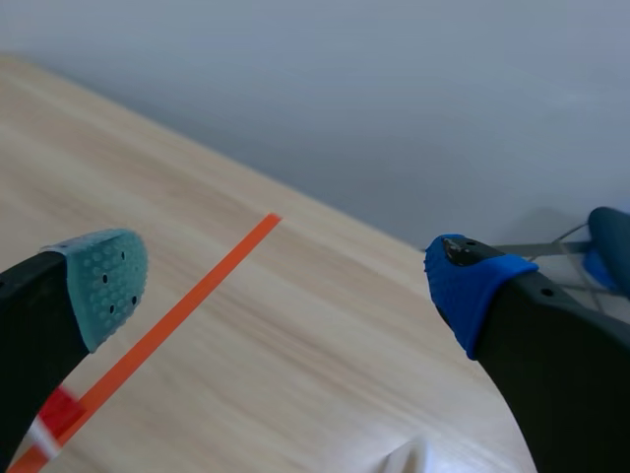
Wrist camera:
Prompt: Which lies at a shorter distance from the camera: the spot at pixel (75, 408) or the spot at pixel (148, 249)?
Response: The spot at pixel (75, 408)

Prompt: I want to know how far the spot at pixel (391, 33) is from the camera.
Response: 827 mm

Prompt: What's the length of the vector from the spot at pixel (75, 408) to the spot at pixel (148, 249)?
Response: 185 mm

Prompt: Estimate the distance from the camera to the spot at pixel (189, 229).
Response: 493 mm

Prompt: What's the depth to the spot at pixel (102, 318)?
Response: 101 mm

